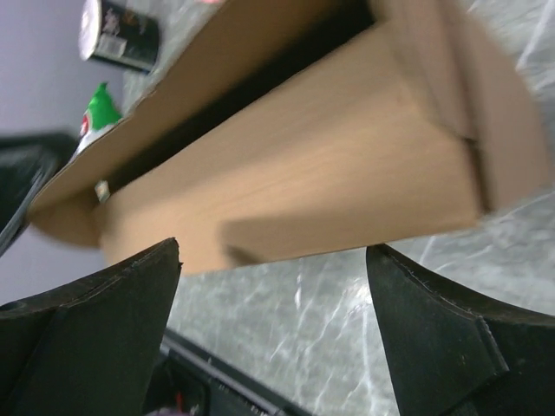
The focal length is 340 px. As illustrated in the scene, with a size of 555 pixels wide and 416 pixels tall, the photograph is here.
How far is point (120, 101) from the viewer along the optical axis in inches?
28.75

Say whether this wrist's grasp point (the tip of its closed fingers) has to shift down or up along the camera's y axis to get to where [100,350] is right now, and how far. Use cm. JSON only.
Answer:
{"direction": "down", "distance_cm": 1.9}

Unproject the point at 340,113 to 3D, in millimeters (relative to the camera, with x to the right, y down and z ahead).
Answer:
(18, -29, 108)

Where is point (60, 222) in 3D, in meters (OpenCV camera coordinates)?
(-0.154, 0.011, 0.231)

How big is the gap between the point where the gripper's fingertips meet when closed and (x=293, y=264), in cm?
22.7

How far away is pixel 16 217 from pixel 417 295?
223 millimetres

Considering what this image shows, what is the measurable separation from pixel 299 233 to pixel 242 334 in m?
0.34

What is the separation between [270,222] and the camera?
0.453 feet

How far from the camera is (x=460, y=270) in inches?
10.08

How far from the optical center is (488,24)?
0.808 feet

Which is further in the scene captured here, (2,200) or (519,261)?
(519,261)

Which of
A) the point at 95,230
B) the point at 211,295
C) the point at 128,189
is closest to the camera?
the point at 128,189

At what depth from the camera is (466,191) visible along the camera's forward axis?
0.09 metres

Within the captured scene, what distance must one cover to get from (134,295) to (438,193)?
9.6 cm

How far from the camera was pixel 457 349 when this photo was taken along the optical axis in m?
0.07

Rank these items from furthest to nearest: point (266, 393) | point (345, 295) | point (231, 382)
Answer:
point (231, 382) > point (266, 393) > point (345, 295)

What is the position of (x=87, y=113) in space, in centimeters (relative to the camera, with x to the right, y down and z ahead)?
(-32.5, -15.2, 55.8)

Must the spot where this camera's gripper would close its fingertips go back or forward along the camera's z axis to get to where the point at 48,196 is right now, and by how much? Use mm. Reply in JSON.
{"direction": "forward", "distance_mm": 54}

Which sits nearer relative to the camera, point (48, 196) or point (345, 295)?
point (48, 196)

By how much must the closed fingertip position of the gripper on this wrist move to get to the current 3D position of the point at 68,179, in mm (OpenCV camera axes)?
(-116, -33, 40)

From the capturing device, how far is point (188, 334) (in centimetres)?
51.4

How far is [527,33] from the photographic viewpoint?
23.0cm

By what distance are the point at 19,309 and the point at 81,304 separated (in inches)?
0.46

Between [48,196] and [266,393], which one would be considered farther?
[266,393]

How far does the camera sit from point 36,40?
2.051 feet

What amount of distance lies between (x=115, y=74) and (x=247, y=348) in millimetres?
635

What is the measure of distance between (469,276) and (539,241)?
51mm
